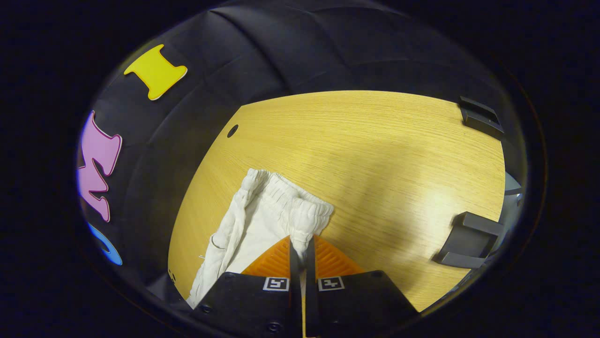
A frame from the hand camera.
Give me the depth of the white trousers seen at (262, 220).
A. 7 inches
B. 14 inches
A
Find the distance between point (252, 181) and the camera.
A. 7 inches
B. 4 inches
A
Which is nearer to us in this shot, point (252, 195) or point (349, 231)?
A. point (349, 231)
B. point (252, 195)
A
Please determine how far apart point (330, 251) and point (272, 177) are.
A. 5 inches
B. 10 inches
A
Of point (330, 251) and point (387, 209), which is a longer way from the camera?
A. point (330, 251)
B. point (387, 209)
B
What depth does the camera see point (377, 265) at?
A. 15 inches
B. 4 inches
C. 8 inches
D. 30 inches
B
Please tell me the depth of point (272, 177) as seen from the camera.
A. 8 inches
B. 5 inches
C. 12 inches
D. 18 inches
A
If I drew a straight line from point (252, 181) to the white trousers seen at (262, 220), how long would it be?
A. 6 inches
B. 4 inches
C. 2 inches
C
